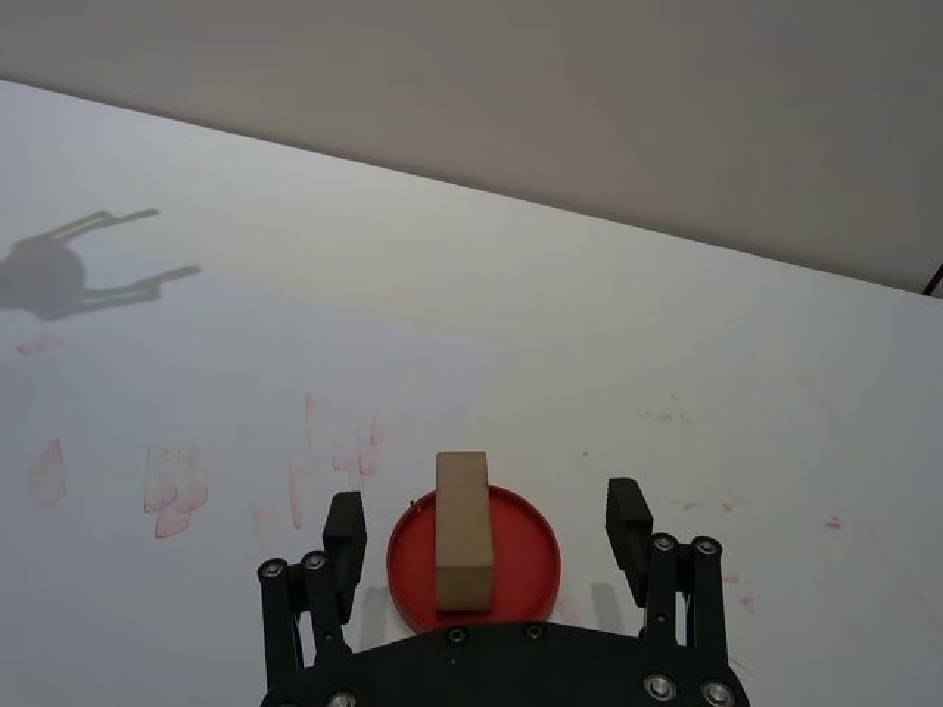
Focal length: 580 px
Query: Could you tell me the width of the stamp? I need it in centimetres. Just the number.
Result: 1.8
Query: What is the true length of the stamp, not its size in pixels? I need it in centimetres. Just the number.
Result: 5.3
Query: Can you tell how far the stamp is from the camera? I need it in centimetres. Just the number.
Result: 18.5
